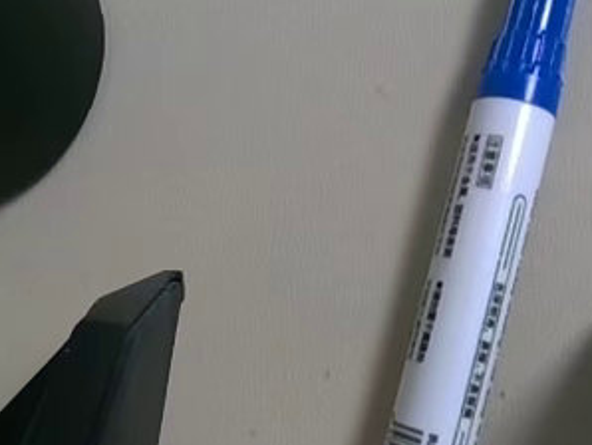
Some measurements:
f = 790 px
distance from camera to point (390, 151)?
The estimated depth of point (390, 151) from the camera is 14.3 centimeters.
Depth difference? point (179, 66) vs. the white marker at (475, 289).
Relative to the camera, point (179, 66) is deeper than the white marker at (475, 289) by 3.0 centimeters.
Does point (503, 271) sit beyond the 20 centimeters mark from the camera? Reply YES or NO.
NO
Estimate the real-world distance between the white marker at (475, 289) and point (390, 151).
Taking depth into account, the white marker at (475, 289) and point (390, 151) are 3.2 centimeters apart.
Depth to point (537, 336), please.
The photo places point (537, 336) at a depth of 13.2 centimeters.
How far off is point (368, 181) from whoever took this picture?
The depth of point (368, 181) is 14.3 centimeters.
What's the depth to point (507, 334)?
From where the picture was taken, point (507, 334) is about 13.3 centimeters away.
Depth to point (398, 179), please.
The distance from the camera to point (398, 179) is 14.2 centimeters.
